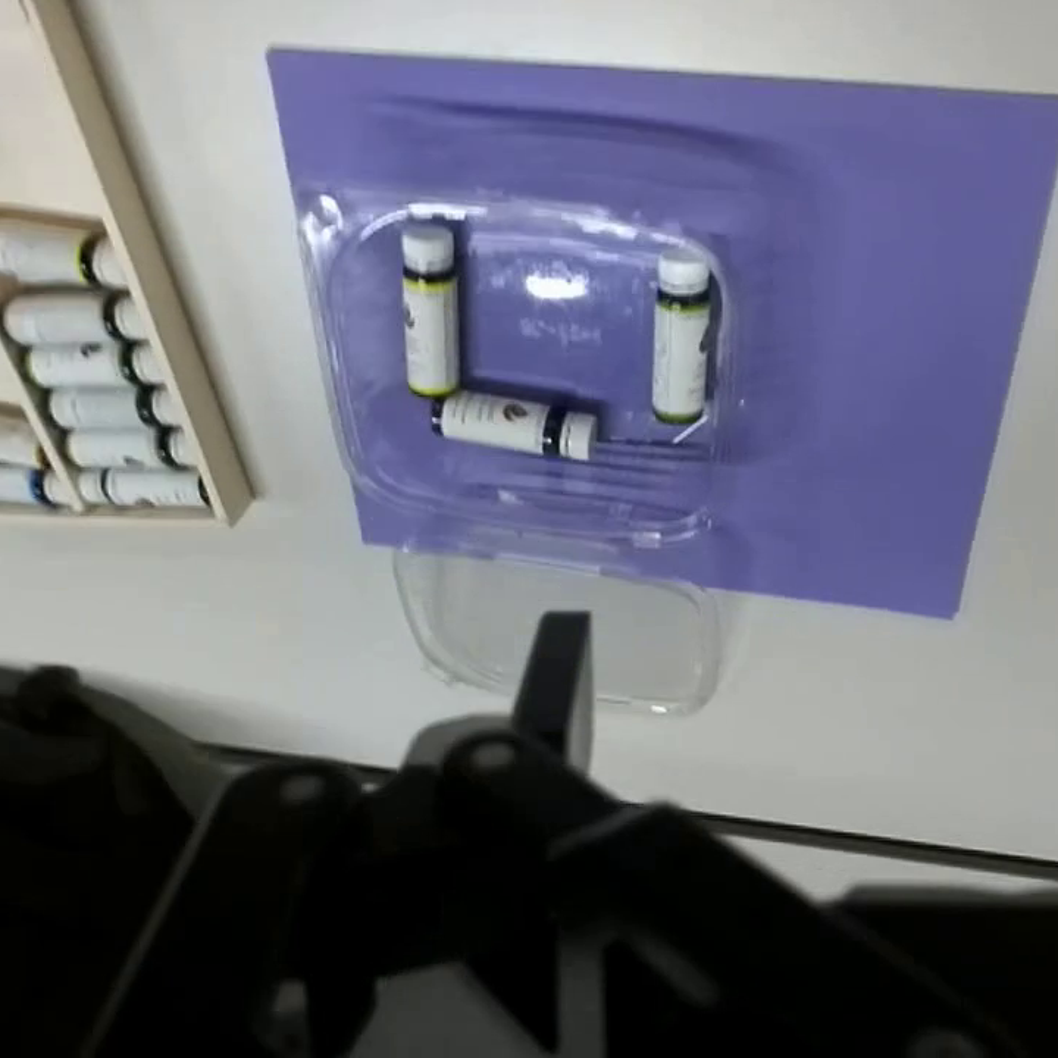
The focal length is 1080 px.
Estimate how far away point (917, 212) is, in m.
0.449
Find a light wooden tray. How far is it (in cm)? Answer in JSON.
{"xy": [12, 109], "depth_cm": 49.2}
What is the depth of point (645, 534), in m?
0.568
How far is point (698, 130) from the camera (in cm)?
44.3
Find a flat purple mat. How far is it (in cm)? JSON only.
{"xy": [900, 338], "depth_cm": 48.2}
